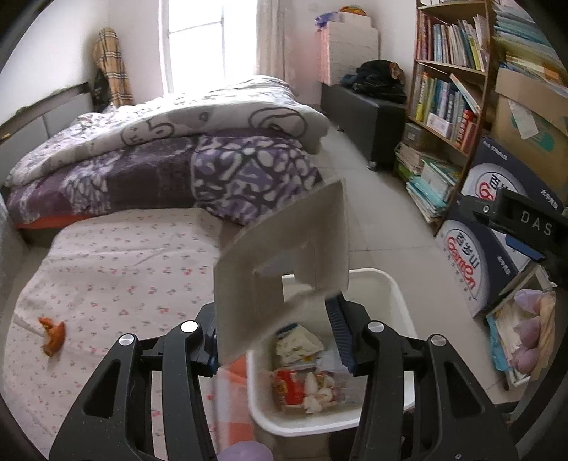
- From the camera, how far is the red wrapper at (288, 387)?
- 36 centimetres
- From the camera, how far is the white bin at (398, 294)?
- 29 centimetres
- From the camera, how far is the crumpled paper cup at (298, 342)?
- 39 centimetres
- From the camera, how far is point (236, 399)?
- 20 centimetres
- From the camera, how far is point (272, 60)?
- 170 centimetres
- From the camera, how far is point (301, 56)?
- 170 centimetres
